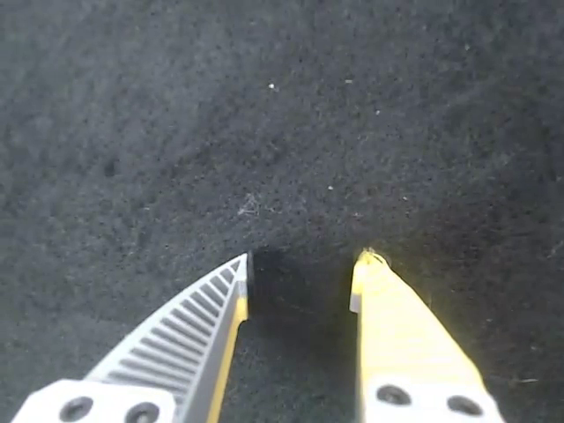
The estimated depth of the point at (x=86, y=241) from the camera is sixteen centimetres.
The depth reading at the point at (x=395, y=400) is eight centimetres.
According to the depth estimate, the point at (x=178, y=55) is fourteen centimetres from the camera.
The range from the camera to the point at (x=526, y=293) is fifteen centimetres.
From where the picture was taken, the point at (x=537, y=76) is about fourteen centimetres away.
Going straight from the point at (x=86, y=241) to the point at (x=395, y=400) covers fourteen centimetres.
